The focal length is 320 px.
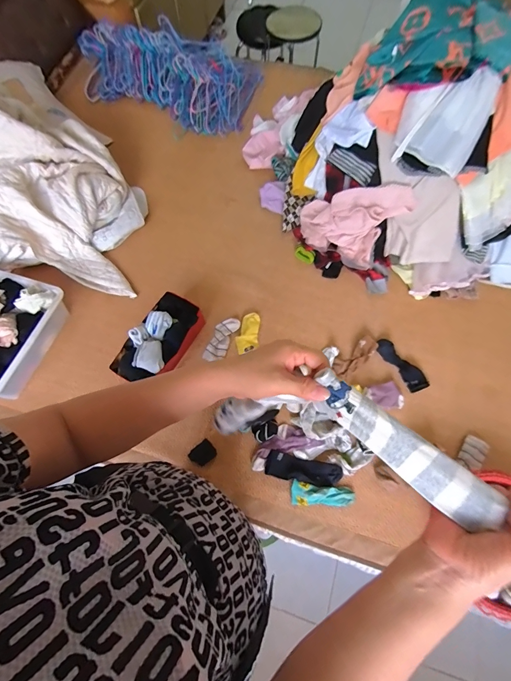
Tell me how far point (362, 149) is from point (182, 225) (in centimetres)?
63.9

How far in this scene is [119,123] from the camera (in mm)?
1313

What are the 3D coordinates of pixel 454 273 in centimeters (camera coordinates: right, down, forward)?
(62.0, -20.6, 101.4)

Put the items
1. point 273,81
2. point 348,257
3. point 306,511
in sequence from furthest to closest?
1. point 273,81
2. point 348,257
3. point 306,511

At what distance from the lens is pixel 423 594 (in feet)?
0.939

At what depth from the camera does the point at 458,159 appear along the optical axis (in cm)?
88.0

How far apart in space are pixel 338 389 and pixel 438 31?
1.087 m

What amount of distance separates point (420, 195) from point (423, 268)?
0.210 meters

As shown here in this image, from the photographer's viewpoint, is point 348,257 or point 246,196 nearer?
point 348,257

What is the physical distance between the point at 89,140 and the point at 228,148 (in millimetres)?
497

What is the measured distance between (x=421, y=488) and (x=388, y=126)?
1020mm

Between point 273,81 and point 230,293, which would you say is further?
point 273,81

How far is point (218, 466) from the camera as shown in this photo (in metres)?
0.854

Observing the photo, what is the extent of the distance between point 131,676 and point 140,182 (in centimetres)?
136.4

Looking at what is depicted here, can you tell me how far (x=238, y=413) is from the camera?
0.418 meters

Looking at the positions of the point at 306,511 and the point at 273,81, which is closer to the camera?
the point at 306,511

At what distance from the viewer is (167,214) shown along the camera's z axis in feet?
3.891

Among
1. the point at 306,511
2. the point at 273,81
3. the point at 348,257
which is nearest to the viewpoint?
the point at 306,511

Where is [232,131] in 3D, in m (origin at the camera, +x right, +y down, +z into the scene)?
(-0.094, -0.847, 1.325)

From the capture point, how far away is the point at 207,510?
0.413m

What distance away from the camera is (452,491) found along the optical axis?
307 millimetres

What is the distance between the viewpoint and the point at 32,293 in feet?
3.040

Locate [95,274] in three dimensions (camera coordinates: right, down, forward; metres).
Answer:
(-0.530, -0.216, 1.070)
